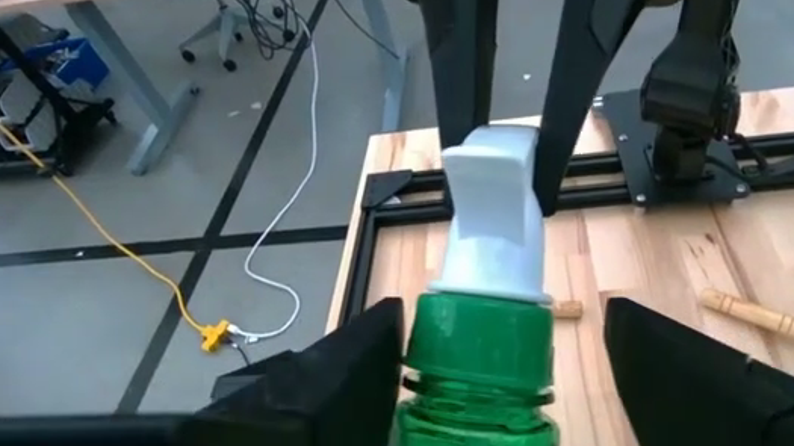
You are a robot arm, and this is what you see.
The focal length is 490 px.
Could you estimate how far the green spray bottle at x=475, y=436 is from the fingertips of the gripper? Answer in mm. 29 millimeters
fingers to the round-ended wooden handle at x=723, y=303 how far
Answer in mm. 424 millimeters
